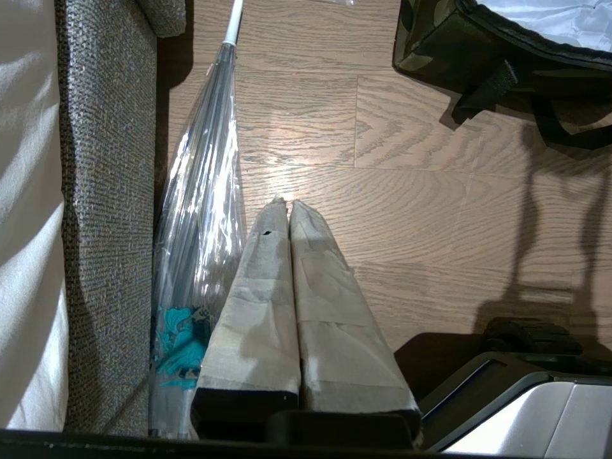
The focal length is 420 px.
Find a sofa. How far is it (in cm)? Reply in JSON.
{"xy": [108, 192], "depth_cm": 32.4}
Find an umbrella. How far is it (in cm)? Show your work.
Position in the image: (202, 210)
Edges: (161, 211), (244, 227)
Apparent size = √((244 − 161)² + (227 − 211)²) = 85 px
Physical size ≈ 11.4 cm
Depth = focal length × physical size ÷ apparent size = 420 × 11.4 ÷ 85 = 56.3 cm
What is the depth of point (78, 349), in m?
0.283
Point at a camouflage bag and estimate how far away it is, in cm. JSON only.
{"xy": [431, 45], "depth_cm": 49.4}
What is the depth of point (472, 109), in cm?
55.8
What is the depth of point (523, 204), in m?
0.580
